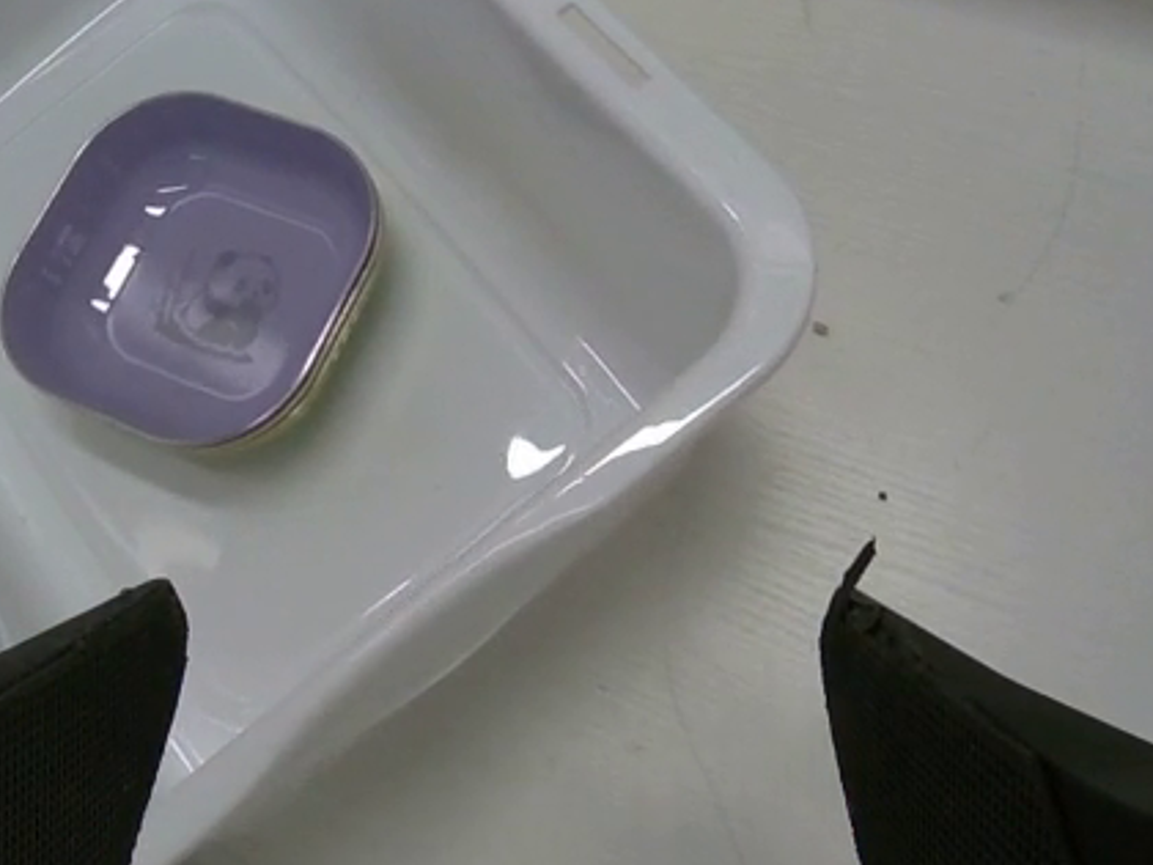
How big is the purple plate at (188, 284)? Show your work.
True size ≈ 14.4 cm
Edges: (123, 423), (264, 113)
Apparent size = √((264 - 123)² + (423 - 113)²) = 341 px
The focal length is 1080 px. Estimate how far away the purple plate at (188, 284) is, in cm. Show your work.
Depth = focal length · true size / apparent size = 1080 · 14.4 / 341 = 45.6 cm
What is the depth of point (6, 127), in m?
0.52
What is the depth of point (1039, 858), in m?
0.08
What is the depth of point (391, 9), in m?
0.41
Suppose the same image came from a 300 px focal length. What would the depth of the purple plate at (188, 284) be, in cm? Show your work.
Depth = focal length · true size / apparent size = 300 · 14.4 / 341 = 12.7 cm
